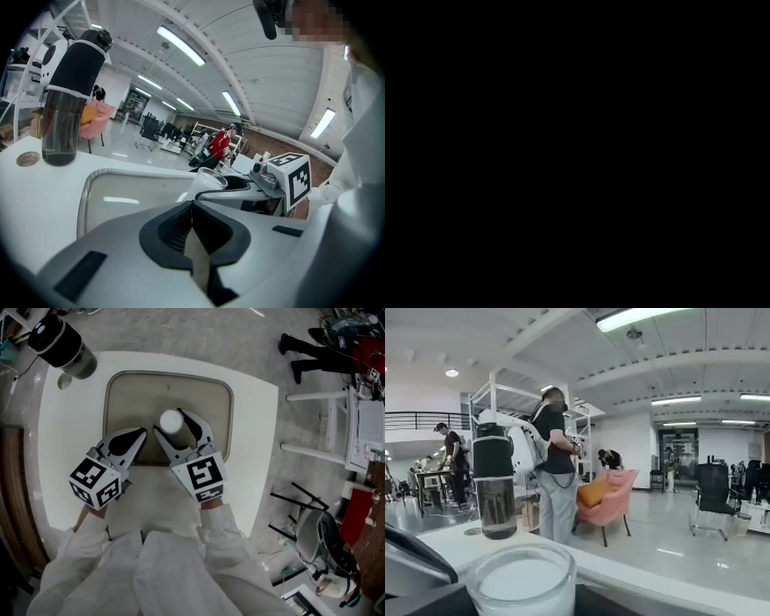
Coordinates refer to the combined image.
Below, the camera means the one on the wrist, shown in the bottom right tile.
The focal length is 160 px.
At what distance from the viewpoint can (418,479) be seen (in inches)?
73.48

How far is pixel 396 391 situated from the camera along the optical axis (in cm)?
421.0

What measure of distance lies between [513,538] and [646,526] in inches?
104.04

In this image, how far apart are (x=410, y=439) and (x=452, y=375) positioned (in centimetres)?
329.4

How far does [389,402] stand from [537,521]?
786.1 cm

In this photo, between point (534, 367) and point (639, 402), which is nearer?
point (534, 367)

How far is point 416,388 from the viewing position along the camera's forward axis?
16.109 ft

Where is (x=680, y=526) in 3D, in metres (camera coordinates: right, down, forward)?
(1.735, 0.944, 2.500)

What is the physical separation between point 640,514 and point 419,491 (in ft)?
13.12

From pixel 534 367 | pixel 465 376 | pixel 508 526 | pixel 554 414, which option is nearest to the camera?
pixel 508 526

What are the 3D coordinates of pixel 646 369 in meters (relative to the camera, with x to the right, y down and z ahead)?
(1.425, -1.844, 3.290)

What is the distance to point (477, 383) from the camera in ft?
22.65

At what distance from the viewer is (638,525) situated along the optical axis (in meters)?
2.52

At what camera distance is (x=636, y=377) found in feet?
13.00

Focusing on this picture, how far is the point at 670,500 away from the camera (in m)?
4.39

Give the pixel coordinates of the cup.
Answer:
(521, 609)

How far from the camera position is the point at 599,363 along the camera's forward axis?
338.1 centimetres

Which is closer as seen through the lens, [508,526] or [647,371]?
[508,526]
